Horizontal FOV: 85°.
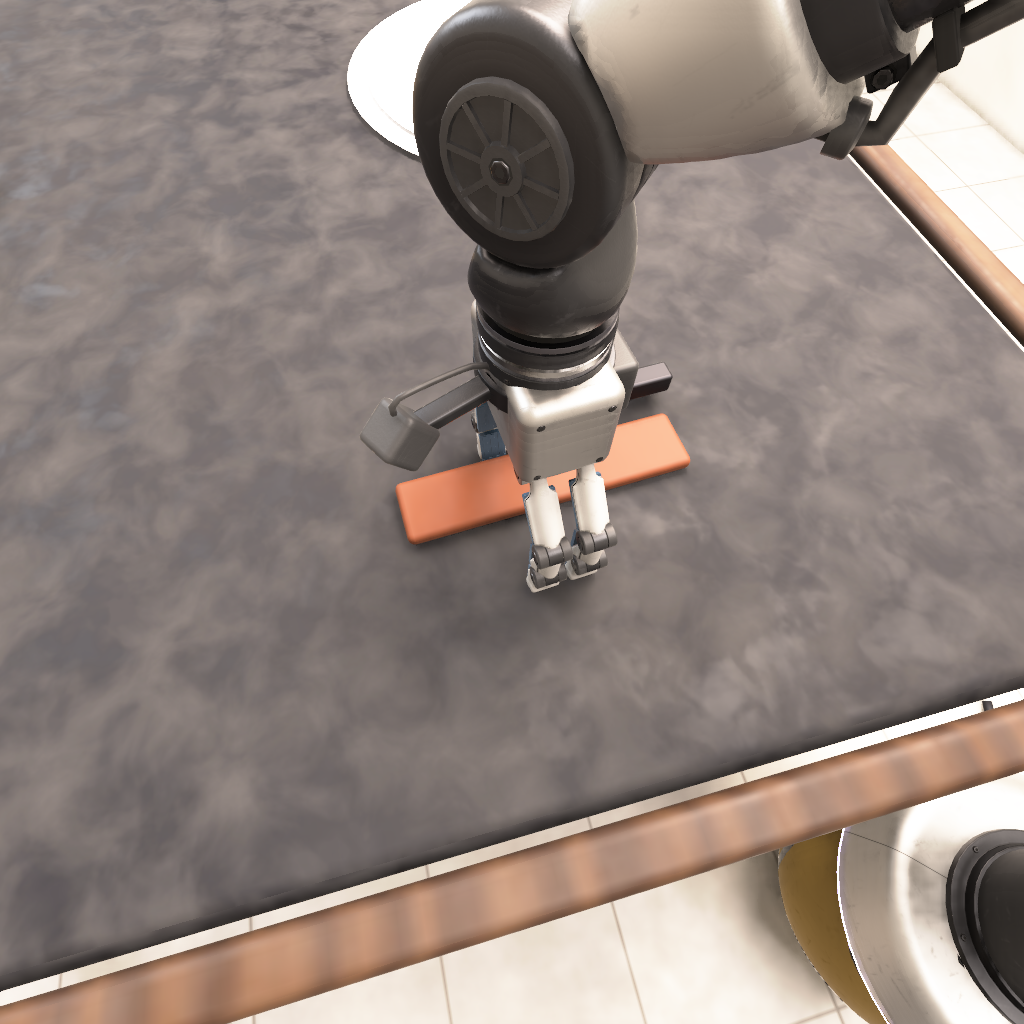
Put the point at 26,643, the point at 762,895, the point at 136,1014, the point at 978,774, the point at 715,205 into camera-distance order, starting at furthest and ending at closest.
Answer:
the point at 762,895
the point at 715,205
the point at 26,643
the point at 978,774
the point at 136,1014

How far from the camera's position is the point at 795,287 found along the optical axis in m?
0.516

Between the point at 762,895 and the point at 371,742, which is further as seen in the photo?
the point at 762,895

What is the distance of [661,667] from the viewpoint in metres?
0.357

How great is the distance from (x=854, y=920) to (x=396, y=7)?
4.305 ft

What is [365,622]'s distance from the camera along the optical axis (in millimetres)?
370

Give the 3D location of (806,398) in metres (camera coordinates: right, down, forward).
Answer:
(0.244, -0.094, 0.456)

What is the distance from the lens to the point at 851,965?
0.711 meters

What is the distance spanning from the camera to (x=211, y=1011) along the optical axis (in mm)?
268

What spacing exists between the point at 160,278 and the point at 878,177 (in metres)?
0.736

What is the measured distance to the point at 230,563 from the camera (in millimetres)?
389

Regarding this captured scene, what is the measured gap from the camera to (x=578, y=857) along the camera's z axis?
0.974ft

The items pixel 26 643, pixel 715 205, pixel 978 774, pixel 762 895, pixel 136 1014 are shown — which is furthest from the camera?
pixel 762 895

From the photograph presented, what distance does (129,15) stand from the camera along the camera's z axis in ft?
2.486

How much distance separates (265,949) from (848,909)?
0.689 metres

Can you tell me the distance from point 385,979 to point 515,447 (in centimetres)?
102.8

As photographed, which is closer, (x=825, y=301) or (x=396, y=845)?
(x=396, y=845)

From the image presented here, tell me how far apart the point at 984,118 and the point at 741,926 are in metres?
2.756

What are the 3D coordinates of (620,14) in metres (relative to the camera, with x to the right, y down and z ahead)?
(0.024, -0.109, 0.121)

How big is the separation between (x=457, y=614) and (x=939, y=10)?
33.5cm

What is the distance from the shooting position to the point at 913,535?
0.400 meters

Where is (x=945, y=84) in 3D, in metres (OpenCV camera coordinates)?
(1.673, -1.650, 2.129)

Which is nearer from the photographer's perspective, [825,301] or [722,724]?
[722,724]
